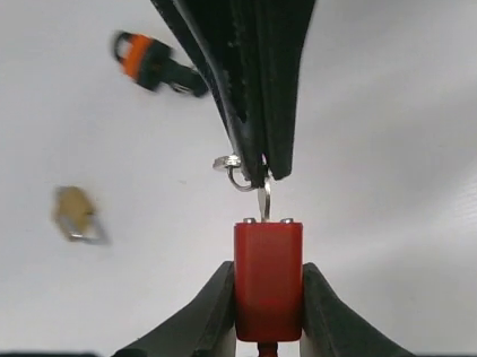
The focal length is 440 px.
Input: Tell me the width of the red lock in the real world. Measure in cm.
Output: 1.7
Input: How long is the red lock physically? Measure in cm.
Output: 3.1
